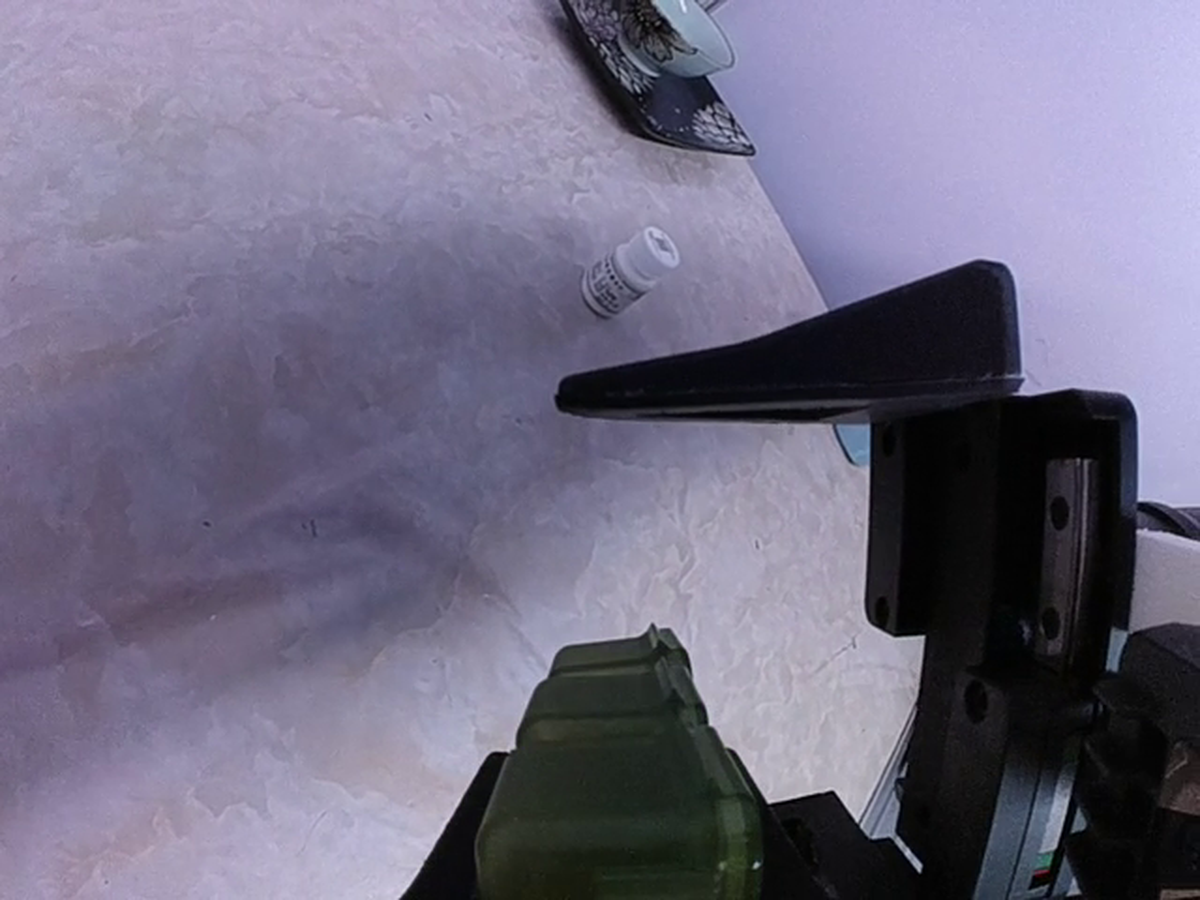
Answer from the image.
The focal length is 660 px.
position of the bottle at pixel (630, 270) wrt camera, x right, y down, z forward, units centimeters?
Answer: 1.5, -9.3, 33.3
